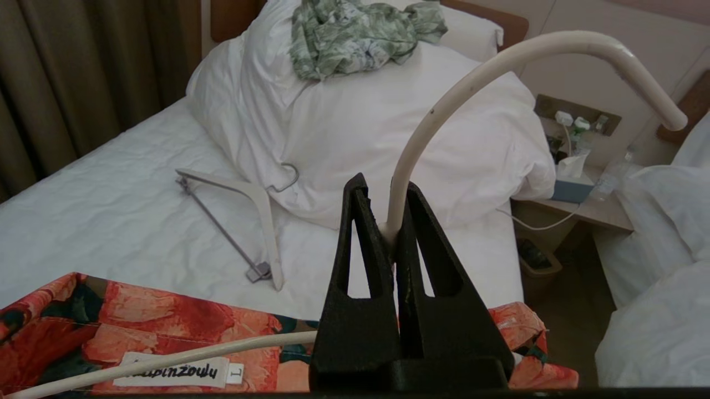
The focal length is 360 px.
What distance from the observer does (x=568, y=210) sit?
1.314 metres

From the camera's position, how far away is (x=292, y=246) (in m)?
0.833

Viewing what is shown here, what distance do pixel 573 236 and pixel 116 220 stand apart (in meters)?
1.689

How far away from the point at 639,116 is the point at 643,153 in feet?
0.567

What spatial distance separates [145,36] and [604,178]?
2047 millimetres

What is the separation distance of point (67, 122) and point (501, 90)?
1599 mm

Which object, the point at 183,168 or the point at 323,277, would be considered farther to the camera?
the point at 183,168

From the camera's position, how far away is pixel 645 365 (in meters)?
0.880

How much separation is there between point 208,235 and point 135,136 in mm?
460

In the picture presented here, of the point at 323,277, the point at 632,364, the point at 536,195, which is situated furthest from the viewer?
the point at 536,195

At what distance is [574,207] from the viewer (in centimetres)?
133.0

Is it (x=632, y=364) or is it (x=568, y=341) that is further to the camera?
(x=568, y=341)

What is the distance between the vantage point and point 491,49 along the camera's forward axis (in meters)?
1.195

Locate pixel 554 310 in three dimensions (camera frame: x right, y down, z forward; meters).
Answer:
(0.871, 0.489, 1.567)

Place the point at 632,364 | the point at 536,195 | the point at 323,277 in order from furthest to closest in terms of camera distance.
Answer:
the point at 536,195 → the point at 632,364 → the point at 323,277

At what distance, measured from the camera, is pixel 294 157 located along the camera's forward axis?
2.927 ft

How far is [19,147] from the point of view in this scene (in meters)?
1.255

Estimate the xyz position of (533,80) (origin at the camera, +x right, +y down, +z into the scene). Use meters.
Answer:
(0.735, -0.498, 1.483)

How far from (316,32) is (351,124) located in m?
0.241

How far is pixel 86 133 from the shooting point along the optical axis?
4.873 feet

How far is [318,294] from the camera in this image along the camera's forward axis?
2.426ft

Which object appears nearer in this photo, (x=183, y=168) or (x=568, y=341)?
(x=183, y=168)

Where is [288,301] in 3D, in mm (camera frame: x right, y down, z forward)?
(-139, 205, 718)
